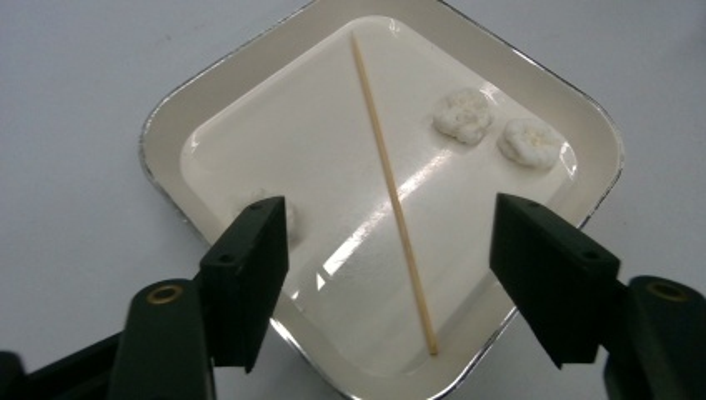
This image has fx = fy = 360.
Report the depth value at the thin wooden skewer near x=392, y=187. Approximately 14.7 centimeters.
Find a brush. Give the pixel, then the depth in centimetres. I don't see the brush anywhere in the frame.
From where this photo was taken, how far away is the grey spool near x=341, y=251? There isn't a grey spool in this view.
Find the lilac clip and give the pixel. I'd need a view that shows the lilac clip, and this one doesn't.
